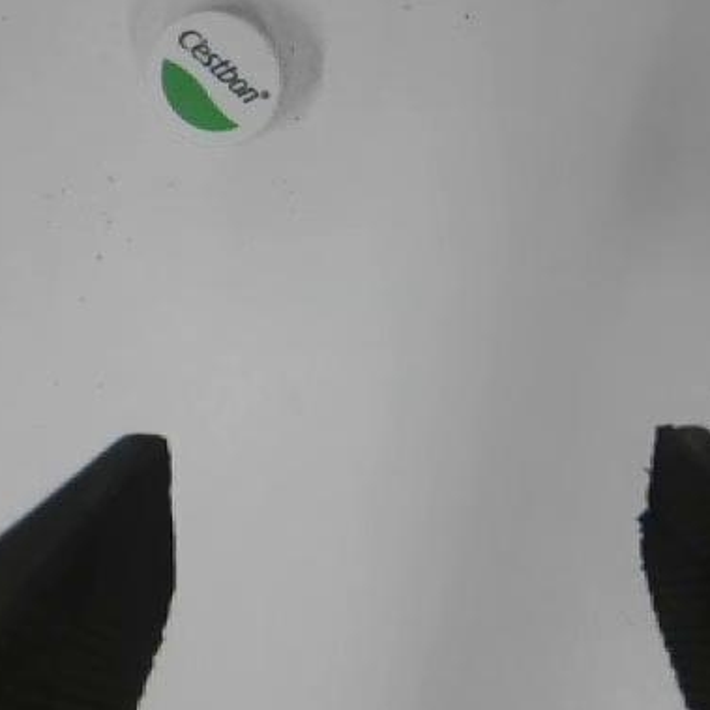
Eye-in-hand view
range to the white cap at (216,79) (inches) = 8.2
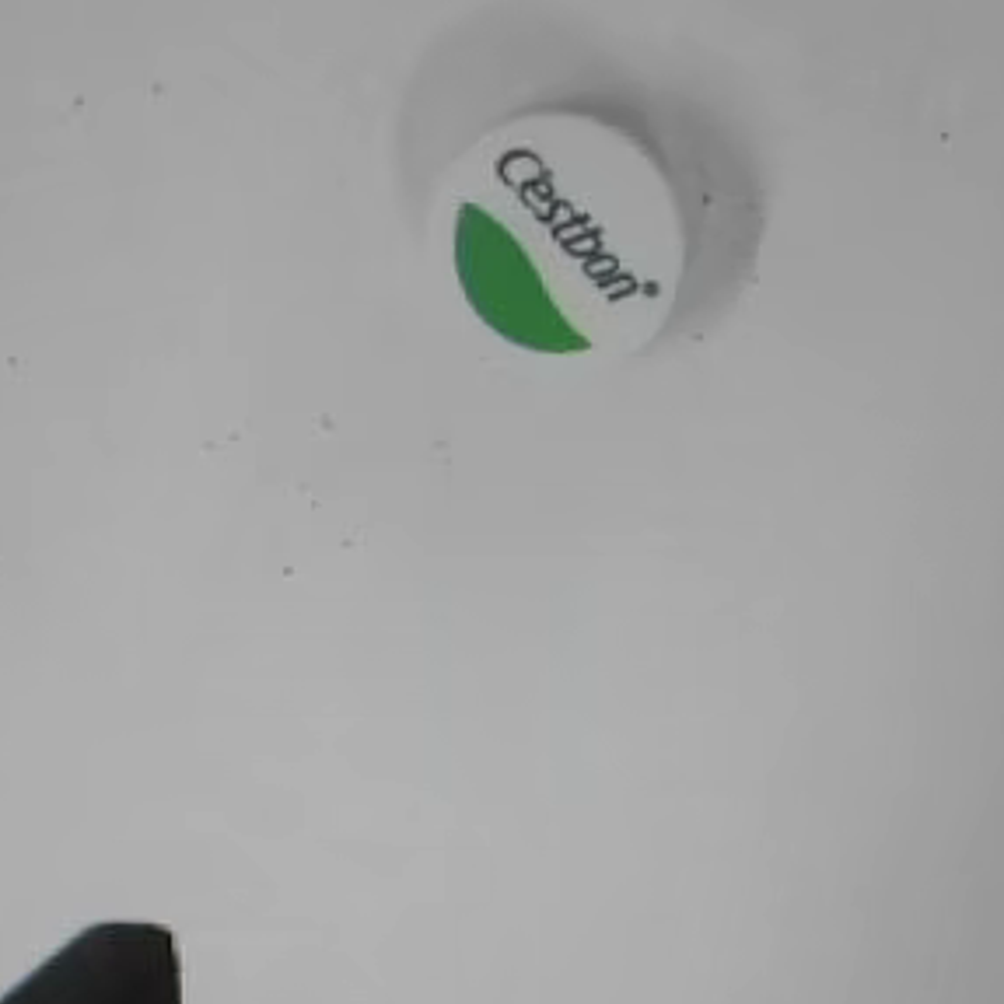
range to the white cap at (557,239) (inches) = 7.7
